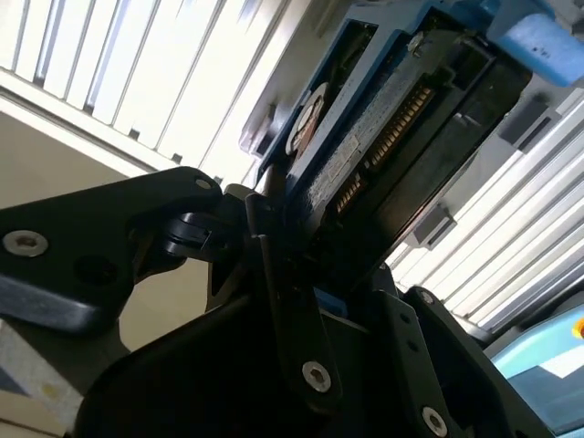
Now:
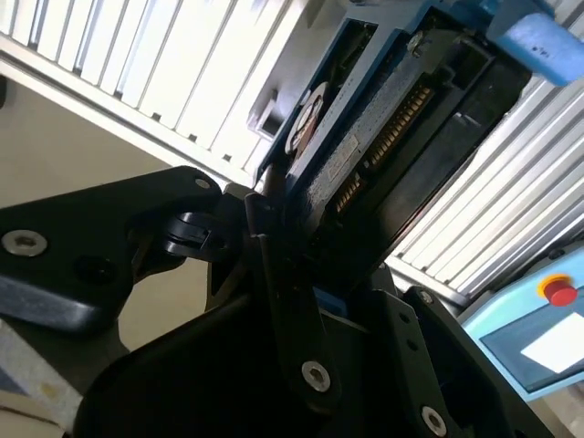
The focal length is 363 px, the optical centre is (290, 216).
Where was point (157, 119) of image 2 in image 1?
[135, 138]
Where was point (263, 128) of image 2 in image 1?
[258, 150]
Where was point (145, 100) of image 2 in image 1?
[122, 118]
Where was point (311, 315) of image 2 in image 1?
on the gripper
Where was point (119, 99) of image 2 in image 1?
[92, 116]
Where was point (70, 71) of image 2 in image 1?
[35, 85]
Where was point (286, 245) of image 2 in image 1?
on the gripper
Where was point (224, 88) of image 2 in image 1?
[211, 104]
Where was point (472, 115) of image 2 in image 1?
on the gripper
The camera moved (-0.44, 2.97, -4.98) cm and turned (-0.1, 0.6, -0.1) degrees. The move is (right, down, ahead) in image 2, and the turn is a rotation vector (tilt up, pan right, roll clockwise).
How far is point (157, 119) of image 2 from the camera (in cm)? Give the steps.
In image 1: (135, 138)
Lens distortion: small
Corrected for the turn = (135, 138) rotated by (0.1, -0.6, 0.1) degrees = (131, 137)
Shift in x = 131 - 157 = -26 px
Pixels from centre = 131 - 290 = -159 px
Depth = (focal length · move right - pixels from centre · move ahead) / shift = (363 · (-0.44) - (-159) · (-4.98)) / (-26) = (-159.72 - 791.82) / (-26) = -951.54 / (-26) = 36.6 cm
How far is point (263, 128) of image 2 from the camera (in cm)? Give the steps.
In image 1: (258, 150)
Lens distortion: small
Corrected for the turn = (258, 150) rotated by (0.1, -0.6, 0.1) degrees = (254, 149)
Shift in y = 149 - 128 = 21 px
Pixels from centre = 149 - 216 = -67 px
Depth = (focal length · move down - pixels from centre · move ahead) / shift = (363 · 2.97 - (-67) · (-4.98)) / 21 = (1078.11 - 333.66) / 21 = 744.45 / 21 = 35.5 cm
